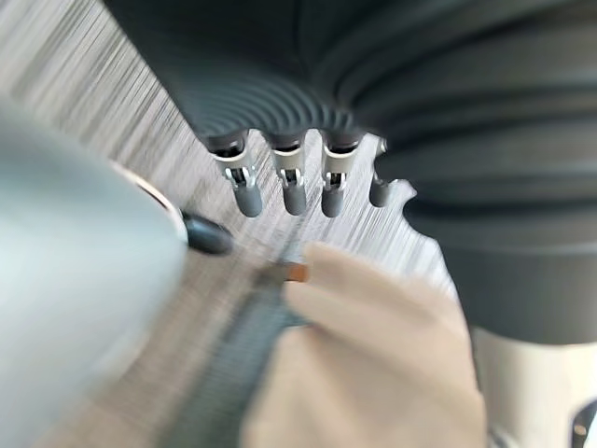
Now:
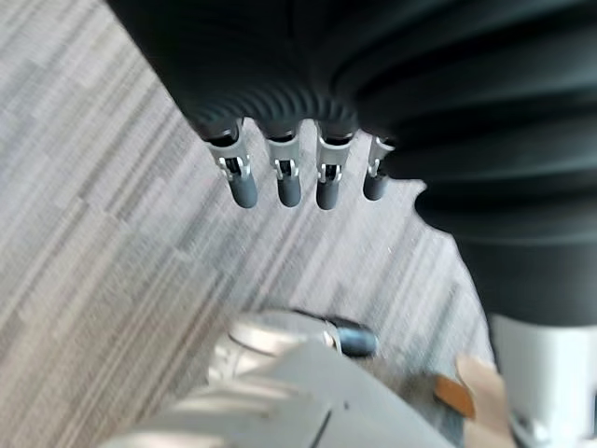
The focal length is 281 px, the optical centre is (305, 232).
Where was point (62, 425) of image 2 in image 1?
out of view
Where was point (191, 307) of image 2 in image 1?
out of view
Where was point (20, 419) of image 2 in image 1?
out of view
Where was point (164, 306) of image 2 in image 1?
out of view
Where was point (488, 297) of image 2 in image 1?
on the gripper
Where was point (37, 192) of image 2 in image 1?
out of view
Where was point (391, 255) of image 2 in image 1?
hidden
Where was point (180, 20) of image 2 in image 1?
on the gripper
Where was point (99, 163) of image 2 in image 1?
out of view
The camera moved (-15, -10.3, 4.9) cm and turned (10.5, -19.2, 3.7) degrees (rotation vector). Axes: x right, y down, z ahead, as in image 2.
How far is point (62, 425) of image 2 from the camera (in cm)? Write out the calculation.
Same point in image 1: out of view, so can't triangulate
Depth ≈ 45.7 cm
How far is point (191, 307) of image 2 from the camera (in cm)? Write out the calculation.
Same point in image 1: out of view, so can't triangulate
Depth ≈ 50.7 cm
